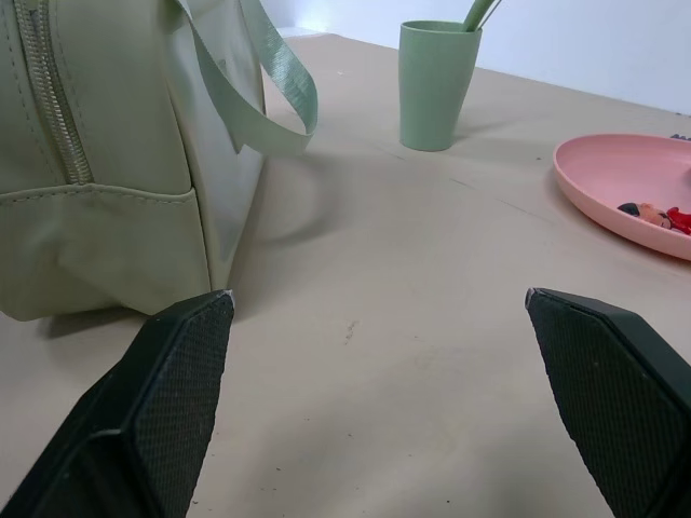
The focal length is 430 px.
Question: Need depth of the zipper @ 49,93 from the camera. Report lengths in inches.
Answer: Around 5.5 in.

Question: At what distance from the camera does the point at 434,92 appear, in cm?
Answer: Depth: 37.8 cm.

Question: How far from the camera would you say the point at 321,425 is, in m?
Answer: 0.162 m.

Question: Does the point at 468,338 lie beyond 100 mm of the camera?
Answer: Yes.

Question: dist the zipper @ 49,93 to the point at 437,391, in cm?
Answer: It's about 17.8 cm.

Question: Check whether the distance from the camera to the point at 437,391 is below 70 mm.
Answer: No.

